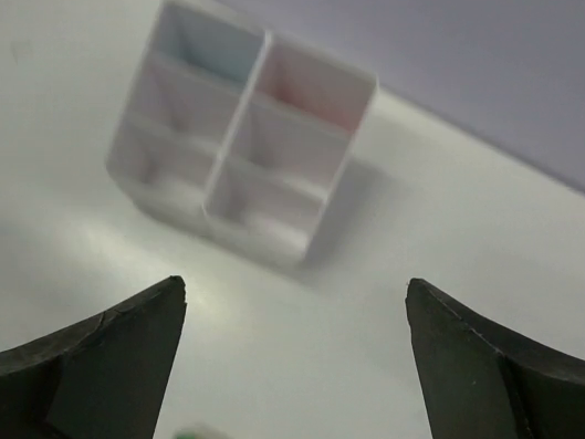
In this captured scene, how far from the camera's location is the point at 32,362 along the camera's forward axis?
78 millimetres

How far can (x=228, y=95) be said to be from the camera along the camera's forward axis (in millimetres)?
386

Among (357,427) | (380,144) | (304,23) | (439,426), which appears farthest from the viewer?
(304,23)

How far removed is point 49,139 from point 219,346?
0.267 metres

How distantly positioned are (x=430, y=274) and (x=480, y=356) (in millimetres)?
354

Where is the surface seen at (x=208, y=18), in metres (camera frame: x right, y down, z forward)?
(-0.070, -0.169, 0.372)

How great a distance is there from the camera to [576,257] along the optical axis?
0.433 metres

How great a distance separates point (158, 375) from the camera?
124 mm

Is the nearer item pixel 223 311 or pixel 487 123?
pixel 223 311

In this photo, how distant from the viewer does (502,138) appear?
472 mm

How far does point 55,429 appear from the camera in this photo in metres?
0.075

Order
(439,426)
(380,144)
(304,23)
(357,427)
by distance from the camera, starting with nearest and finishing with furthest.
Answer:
(439,426)
(357,427)
(380,144)
(304,23)

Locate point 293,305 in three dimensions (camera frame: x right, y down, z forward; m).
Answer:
(0.001, 0.081, 0.404)

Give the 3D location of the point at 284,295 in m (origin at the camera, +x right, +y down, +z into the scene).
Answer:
(-0.007, 0.072, 0.407)

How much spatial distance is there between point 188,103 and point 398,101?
0.738 ft

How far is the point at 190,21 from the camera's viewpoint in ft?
1.253

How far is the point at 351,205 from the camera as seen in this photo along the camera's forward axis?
438 millimetres

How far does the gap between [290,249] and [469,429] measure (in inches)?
13.19

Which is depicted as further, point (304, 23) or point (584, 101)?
point (304, 23)

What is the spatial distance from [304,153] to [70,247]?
0.771ft

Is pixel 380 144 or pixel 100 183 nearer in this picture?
pixel 100 183

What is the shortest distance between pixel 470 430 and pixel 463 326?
0.022 meters

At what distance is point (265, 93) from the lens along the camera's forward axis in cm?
39.3
